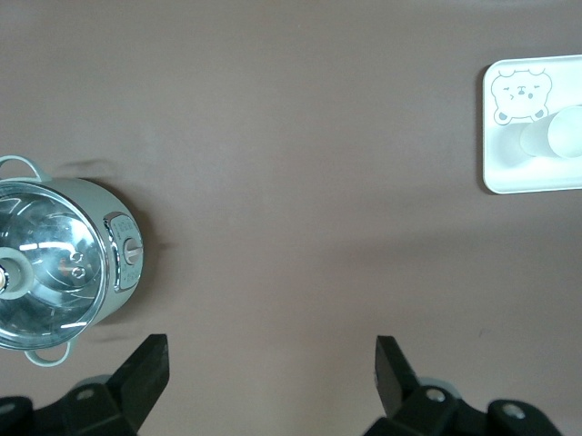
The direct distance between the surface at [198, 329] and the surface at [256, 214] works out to 23.6 cm.
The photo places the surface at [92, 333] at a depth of 64.0 cm.
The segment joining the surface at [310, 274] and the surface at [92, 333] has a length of 41.4 cm.
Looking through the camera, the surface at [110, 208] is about 53.9 cm away.
